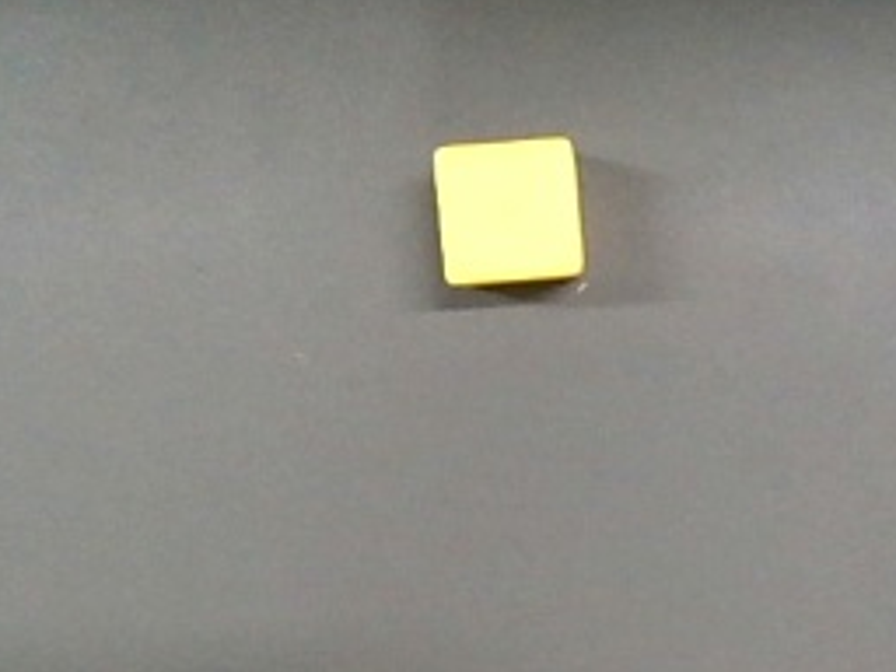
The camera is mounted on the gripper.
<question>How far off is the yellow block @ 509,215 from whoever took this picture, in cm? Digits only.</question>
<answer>49.0</answer>
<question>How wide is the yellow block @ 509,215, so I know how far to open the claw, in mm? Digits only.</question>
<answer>51</answer>
